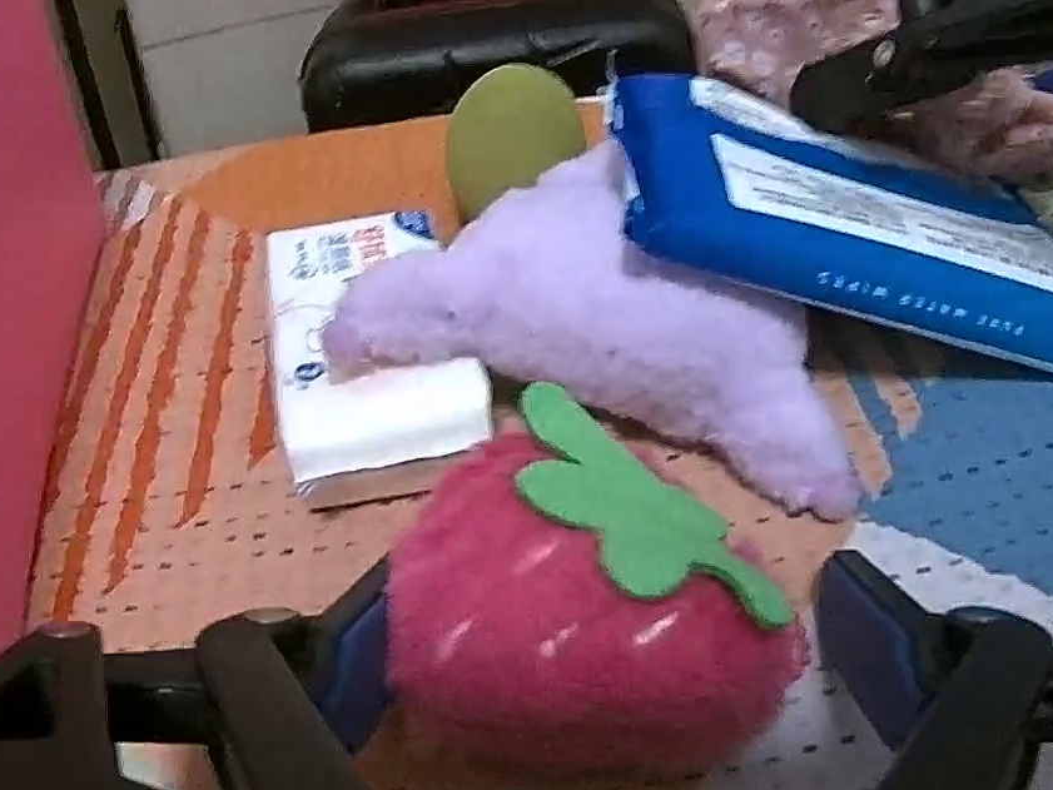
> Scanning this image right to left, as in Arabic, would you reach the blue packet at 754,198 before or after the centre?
before
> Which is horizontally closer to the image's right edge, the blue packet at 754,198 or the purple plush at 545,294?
the blue packet
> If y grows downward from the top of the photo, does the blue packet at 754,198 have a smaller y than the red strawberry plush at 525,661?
yes
